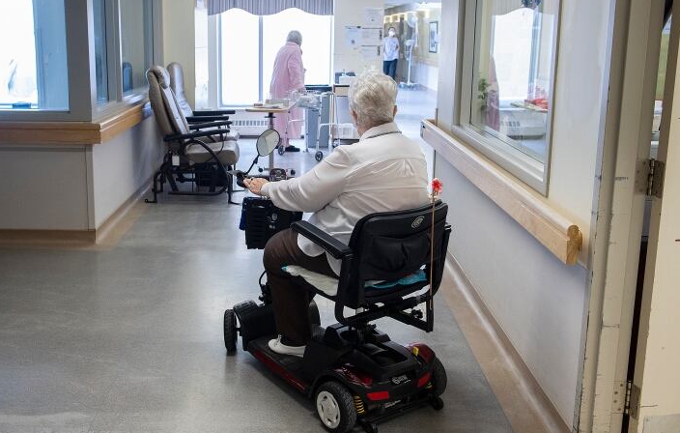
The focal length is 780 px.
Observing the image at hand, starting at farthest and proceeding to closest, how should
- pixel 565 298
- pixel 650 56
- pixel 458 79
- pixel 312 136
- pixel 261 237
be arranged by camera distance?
pixel 312 136 > pixel 458 79 > pixel 261 237 > pixel 565 298 > pixel 650 56

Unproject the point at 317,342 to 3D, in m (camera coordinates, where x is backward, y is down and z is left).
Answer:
(-2.98, 0.48, 0.09)

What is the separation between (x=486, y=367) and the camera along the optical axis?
333cm

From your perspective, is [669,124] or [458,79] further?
[458,79]

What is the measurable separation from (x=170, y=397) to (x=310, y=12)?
8.15m

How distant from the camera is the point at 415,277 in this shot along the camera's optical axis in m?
2.92

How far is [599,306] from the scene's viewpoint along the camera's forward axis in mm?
2425

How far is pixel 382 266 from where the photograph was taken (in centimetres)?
270

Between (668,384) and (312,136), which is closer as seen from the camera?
(668,384)

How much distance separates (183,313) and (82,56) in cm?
197

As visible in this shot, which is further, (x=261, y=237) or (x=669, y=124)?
(x=261, y=237)

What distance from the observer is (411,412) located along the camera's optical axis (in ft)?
9.66

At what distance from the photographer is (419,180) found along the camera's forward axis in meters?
2.86

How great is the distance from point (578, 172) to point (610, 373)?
0.66m

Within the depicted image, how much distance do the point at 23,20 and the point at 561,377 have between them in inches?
158

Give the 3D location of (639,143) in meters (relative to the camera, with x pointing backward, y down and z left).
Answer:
(-2.31, -0.22, -0.89)

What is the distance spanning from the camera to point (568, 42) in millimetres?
2691

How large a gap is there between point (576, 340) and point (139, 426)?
1559mm

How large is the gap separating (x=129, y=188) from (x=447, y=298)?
9.86ft

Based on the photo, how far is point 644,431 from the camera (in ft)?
8.19

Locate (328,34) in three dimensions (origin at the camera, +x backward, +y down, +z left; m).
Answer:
(-10.94, -2.56, 0.16)

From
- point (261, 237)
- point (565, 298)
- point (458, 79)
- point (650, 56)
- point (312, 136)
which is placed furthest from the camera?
point (312, 136)

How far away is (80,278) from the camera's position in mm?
4420
